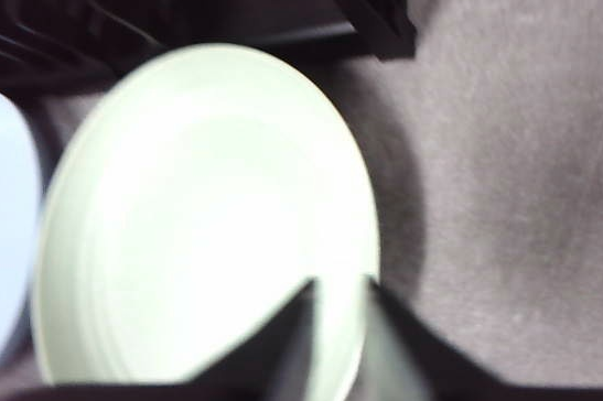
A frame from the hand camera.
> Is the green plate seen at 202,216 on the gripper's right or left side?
Left
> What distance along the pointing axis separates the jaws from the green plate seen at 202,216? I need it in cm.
About 11.6 centimeters
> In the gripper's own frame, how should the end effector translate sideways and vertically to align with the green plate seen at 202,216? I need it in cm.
Left: 6.8 centimeters, then down: 2.6 centimeters
